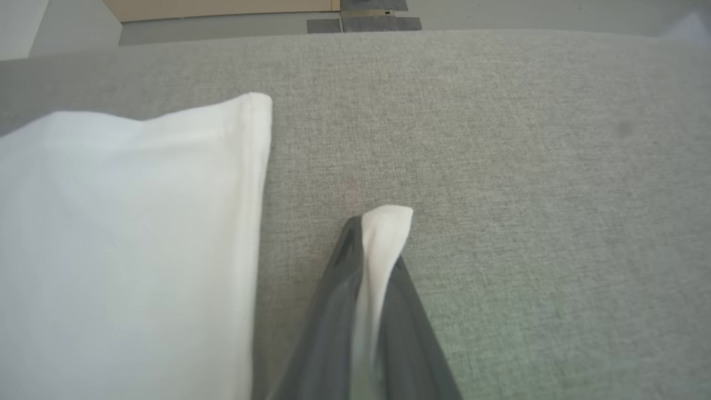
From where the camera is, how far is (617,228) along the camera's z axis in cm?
11.9

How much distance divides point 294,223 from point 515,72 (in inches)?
5.60

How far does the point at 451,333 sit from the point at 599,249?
0.07 m

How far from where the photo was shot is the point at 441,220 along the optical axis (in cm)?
11.4

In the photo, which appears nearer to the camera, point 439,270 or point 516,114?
point 439,270

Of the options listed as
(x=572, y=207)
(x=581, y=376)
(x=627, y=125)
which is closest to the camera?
(x=581, y=376)

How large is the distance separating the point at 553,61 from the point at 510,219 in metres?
0.10

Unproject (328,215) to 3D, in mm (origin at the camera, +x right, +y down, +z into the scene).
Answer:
(-12, 7, 115)

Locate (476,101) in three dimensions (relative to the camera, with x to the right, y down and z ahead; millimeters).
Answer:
(61, -49, 138)

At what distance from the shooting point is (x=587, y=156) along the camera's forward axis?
132 millimetres

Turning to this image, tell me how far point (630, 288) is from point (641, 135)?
0.09 metres

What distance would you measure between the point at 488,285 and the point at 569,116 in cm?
10.3

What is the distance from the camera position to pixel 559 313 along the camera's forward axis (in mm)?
104

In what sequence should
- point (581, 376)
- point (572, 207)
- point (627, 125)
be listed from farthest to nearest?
point (627, 125) → point (572, 207) → point (581, 376)

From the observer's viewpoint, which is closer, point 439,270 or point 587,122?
point 439,270

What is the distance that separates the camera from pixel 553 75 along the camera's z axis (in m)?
0.15

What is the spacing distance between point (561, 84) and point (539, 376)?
14.6cm

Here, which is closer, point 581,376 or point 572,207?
point 581,376

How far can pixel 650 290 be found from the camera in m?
0.11

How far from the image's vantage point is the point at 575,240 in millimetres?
115

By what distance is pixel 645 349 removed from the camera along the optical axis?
0.336 ft

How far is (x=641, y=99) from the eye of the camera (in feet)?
0.49

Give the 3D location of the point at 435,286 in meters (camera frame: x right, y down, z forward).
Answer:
(0.030, 0.033, 0.106)
